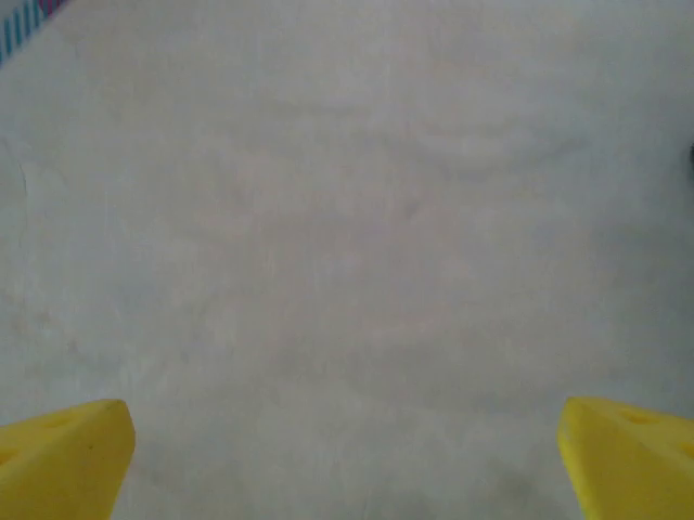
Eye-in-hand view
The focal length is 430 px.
The spot at pixel column 25, row 364 sits 147 millimetres from the camera.
Seen from the camera, the spot at pixel column 335, row 317 lies at a depth of 147 millimetres.
The spot at pixel column 168, row 261 and the spot at pixel column 567, row 139 sit about 176 millimetres from each other.
The spot at pixel column 567, row 139 has a depth from the camera of 185 millimetres.
Measured from the camera, the farther of the spot at pixel column 448, row 449 and the spot at pixel column 168, row 261 is the spot at pixel column 168, row 261.
The depth of the spot at pixel column 629, row 54 is 214 millimetres.
The camera sees the spot at pixel column 285, row 114 at a depth of 209 millimetres.
